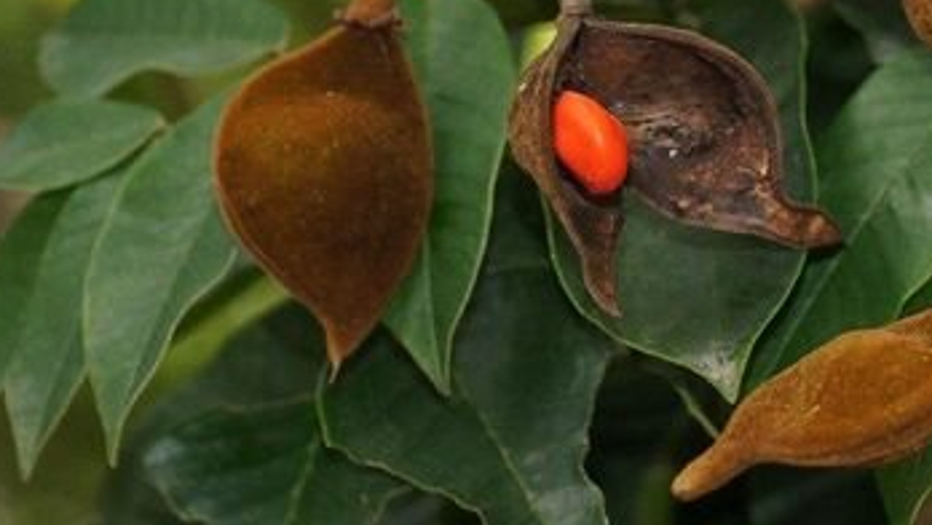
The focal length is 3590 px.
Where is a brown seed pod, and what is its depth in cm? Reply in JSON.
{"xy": [330, 175], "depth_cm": 39.8}
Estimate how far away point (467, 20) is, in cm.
42.5
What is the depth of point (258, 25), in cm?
45.4
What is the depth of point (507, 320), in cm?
42.6
